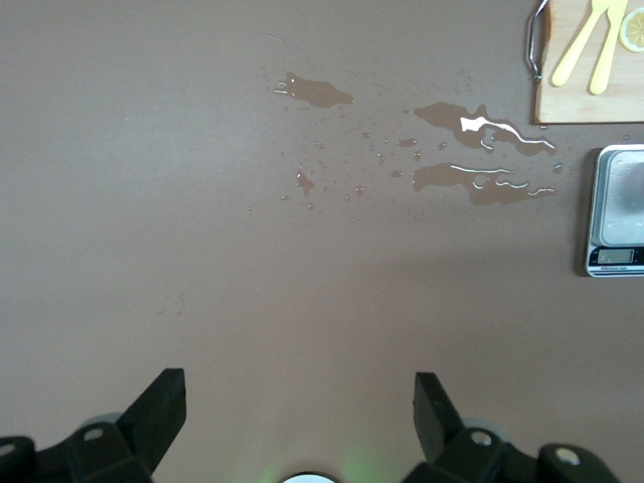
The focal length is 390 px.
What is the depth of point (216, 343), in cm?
65.5
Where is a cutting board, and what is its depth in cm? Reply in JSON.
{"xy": [569, 103], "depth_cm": 56.4}
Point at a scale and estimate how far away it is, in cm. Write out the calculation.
Position in the image: (616, 231)
Edges: (614, 145), (614, 276)
Span in the image = 276 - 145 = 131 px
Physical span ~ 20.2 cm
Distance = focal length * physical span / span in the image = 390 * 20.2 / 131 = 60.1 cm
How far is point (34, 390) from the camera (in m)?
0.670
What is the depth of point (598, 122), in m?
0.575
